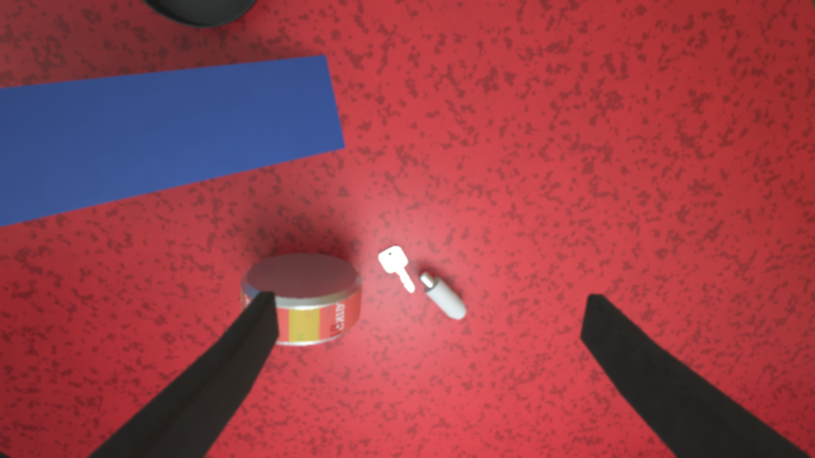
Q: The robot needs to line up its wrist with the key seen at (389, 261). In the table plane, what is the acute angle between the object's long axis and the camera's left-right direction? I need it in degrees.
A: 62
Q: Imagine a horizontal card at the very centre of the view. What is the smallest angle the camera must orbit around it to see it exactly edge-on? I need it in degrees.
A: 71
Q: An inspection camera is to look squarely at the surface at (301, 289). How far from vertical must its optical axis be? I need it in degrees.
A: 90
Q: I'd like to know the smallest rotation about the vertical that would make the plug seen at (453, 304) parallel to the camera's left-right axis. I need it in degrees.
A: 48
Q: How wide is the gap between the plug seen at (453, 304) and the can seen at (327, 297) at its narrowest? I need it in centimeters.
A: 5.2
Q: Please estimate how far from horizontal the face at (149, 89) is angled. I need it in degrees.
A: 28
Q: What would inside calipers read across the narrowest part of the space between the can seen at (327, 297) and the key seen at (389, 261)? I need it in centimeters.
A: 2.6
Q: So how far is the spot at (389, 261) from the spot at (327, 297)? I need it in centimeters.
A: 8.4
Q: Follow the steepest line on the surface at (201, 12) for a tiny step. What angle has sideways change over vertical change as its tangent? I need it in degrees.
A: 90
